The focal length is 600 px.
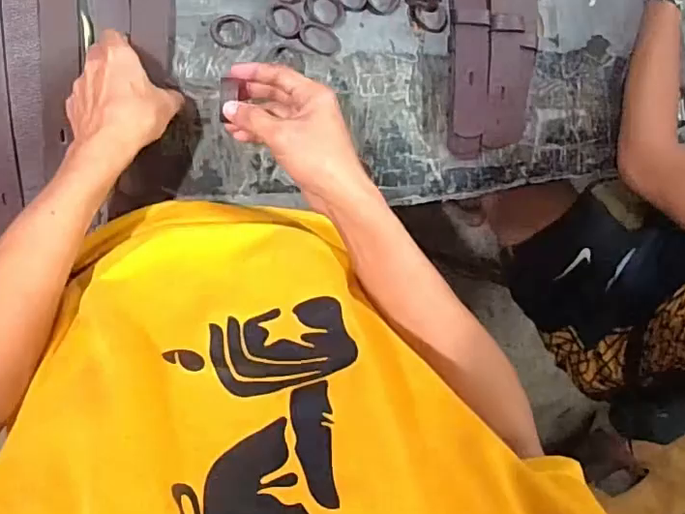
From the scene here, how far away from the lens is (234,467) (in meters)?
0.25

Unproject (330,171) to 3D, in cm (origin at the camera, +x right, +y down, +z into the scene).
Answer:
(-0.9, -5.9, 41.3)

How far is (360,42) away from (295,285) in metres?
0.27

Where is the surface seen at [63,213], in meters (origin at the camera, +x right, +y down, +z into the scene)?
(-0.175, -0.025, 0.348)

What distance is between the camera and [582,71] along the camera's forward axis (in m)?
0.60

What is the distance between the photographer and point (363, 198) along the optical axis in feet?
1.37

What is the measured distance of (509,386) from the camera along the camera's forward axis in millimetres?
410

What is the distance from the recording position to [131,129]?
15.16 inches

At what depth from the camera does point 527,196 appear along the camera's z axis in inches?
31.02

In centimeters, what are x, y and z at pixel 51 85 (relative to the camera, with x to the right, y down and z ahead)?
(-23.9, -14.0, 43.6)

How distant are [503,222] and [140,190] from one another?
50.5 centimetres

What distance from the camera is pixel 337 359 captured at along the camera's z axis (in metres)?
0.31

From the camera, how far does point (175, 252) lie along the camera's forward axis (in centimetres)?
38.8

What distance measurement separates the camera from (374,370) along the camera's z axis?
0.31 m

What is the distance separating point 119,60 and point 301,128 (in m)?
0.15
